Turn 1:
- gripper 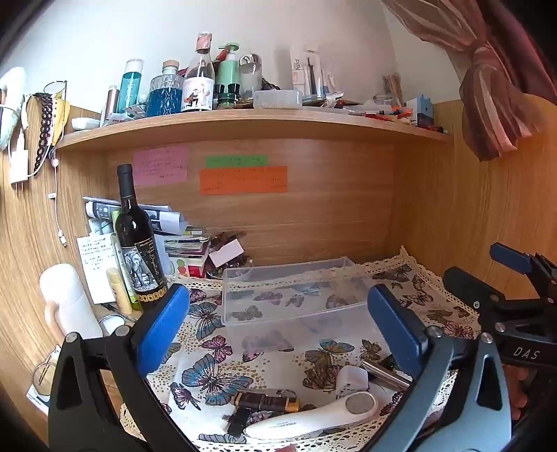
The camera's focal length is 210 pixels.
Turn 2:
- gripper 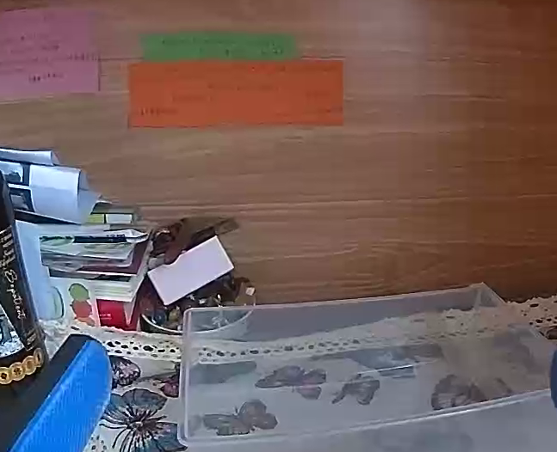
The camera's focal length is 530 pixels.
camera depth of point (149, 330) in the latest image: 47 cm
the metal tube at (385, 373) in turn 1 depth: 20 cm
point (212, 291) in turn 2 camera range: 49 cm
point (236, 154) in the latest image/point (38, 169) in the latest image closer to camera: Point (38, 169) in the latest image
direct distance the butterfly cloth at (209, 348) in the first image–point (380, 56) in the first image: 84 cm
